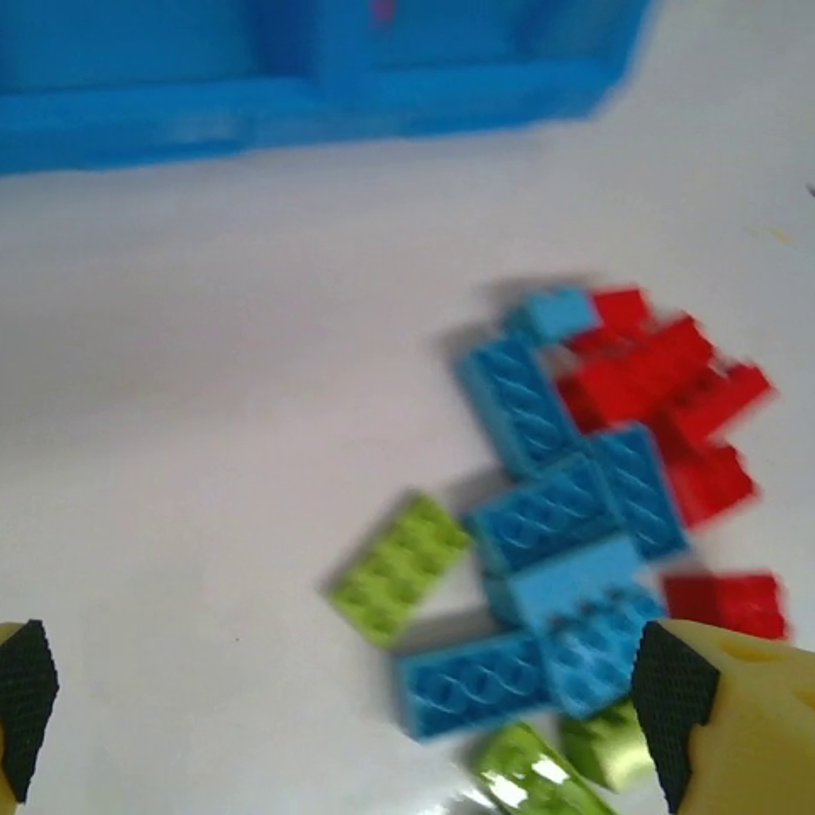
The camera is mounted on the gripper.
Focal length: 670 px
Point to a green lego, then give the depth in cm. (404, 566), 29cm
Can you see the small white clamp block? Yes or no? no
